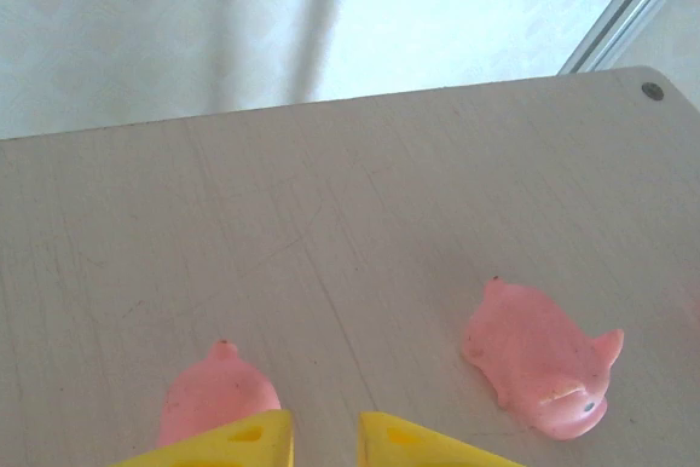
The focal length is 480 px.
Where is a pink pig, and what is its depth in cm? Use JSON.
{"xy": [545, 369], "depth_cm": 12.6}
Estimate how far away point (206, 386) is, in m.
0.109
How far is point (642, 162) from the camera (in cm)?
21.8
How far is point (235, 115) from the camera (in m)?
0.180
